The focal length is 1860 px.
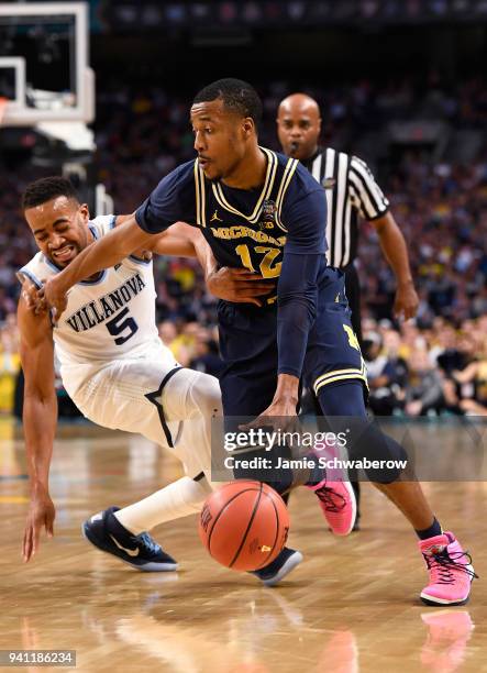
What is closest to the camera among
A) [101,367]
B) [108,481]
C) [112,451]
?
[101,367]

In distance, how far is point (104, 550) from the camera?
8.39 meters

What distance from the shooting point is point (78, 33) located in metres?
19.8

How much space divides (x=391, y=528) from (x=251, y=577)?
87.1 inches

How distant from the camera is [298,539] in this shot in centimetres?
957

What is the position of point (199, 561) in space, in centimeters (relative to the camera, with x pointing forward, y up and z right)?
(866, -105, -21)

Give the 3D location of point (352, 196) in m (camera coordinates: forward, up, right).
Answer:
(9.92, 0.75, 0.58)

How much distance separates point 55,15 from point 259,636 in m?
14.7

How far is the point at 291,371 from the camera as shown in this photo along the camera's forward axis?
6.64 metres

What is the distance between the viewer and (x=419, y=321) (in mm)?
27447

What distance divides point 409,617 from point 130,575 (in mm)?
1924

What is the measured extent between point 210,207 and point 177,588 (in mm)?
1635

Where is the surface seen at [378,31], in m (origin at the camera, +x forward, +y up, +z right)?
(41.36, 6.80, 3.01)

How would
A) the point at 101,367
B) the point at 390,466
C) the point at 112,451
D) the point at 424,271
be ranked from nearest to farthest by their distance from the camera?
the point at 390,466 < the point at 101,367 < the point at 112,451 < the point at 424,271

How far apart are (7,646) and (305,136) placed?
15.0 ft

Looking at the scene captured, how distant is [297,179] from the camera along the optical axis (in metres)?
6.98

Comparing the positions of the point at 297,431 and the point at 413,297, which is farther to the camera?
the point at 413,297

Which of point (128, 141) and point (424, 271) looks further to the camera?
point (128, 141)

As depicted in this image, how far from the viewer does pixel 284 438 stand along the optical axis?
23.2 ft

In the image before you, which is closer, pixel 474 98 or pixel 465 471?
pixel 465 471

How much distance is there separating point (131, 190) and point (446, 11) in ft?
34.0

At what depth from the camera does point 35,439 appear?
7433mm

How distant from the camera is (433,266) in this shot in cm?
3126
